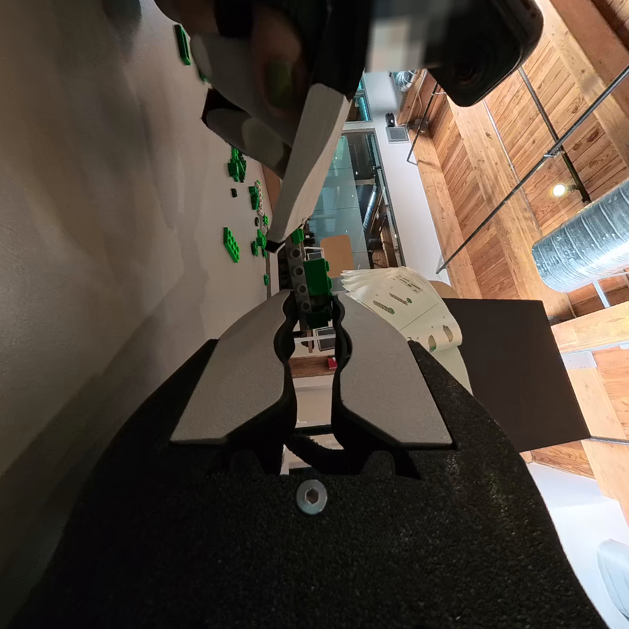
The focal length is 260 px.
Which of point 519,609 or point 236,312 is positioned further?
point 236,312

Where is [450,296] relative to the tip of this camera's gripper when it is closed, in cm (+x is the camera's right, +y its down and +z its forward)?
(27.3, -2.6, 38.5)

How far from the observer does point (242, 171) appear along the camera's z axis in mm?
287

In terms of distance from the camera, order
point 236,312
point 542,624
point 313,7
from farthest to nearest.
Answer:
point 236,312, point 313,7, point 542,624

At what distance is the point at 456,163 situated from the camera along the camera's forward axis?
14.525 feet

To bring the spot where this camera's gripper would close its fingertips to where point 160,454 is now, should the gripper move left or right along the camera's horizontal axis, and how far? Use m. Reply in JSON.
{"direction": "left", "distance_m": 0.035}

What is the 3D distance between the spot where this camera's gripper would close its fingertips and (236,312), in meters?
0.12

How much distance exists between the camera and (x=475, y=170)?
133.72 inches

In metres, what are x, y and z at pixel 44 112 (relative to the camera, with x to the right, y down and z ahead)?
(-0.070, -0.052, 0.068)

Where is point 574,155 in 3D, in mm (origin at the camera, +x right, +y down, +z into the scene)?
(2529, -1549, 2571)

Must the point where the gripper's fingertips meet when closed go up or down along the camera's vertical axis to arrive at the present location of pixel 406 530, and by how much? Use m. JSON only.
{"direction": "down", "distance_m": 0.047}

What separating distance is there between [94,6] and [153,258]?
0.08m

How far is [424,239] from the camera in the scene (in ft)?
14.72

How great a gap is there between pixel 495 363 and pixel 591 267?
78.38 inches

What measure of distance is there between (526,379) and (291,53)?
0.63m

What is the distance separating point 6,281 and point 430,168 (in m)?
5.98

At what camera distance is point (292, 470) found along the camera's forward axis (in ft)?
10.23

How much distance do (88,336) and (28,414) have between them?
24 millimetres

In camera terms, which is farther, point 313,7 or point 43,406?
point 313,7

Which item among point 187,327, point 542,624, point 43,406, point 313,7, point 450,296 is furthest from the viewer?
point 450,296

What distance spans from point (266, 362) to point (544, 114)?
13.539 ft

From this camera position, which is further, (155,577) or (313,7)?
(313,7)

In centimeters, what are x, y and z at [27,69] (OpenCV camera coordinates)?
(-7.1, -6.0, 6.5)

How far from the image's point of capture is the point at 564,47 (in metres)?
2.21

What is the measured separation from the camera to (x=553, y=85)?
2.71m

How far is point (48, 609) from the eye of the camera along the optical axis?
1.56 inches

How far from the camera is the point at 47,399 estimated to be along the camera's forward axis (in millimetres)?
63
